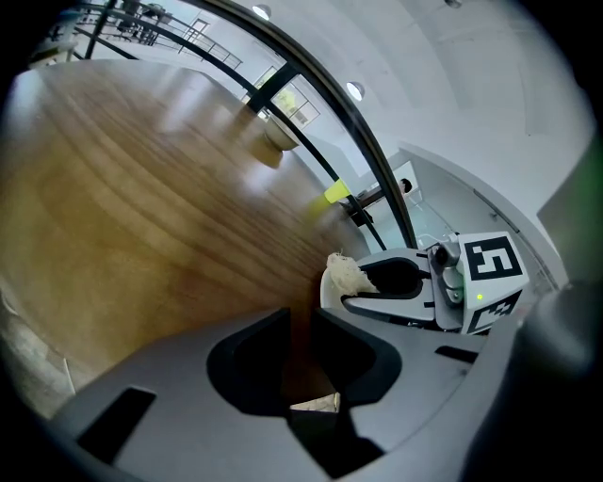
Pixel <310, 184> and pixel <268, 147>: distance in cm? The distance is about 15.5 cm.
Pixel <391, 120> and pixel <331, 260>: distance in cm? The distance is about 446.3 cm.
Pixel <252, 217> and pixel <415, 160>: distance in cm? The distance is about 395.7 cm.
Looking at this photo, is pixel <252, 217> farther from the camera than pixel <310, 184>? No.
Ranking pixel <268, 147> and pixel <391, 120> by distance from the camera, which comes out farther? pixel <391, 120>
